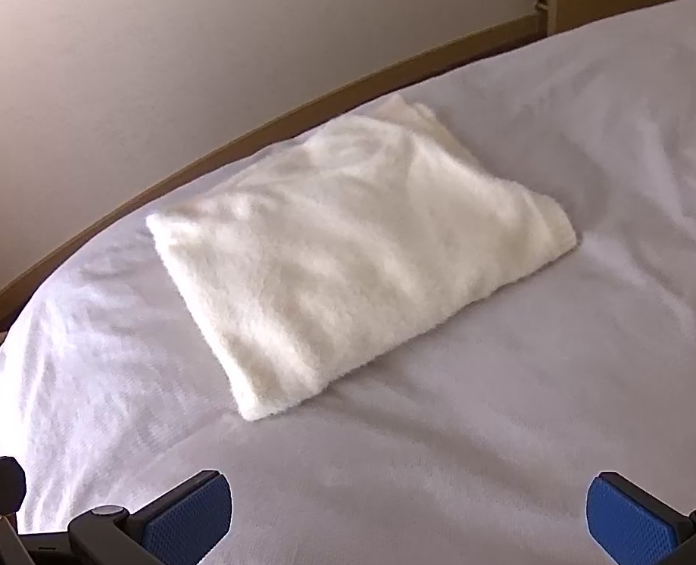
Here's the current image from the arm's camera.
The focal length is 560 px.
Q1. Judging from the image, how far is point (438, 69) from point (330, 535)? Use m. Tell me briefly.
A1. Taking depth into account, point (438, 69) and point (330, 535) are 1.58 m apart.

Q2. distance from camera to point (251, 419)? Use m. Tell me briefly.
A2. In this image, the depth of point (251, 419) is roughly 0.43 m.

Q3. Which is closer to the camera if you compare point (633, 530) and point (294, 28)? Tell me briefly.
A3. From the camera's viewpoint, the closer of point (633, 530) and point (294, 28) is point (633, 530).

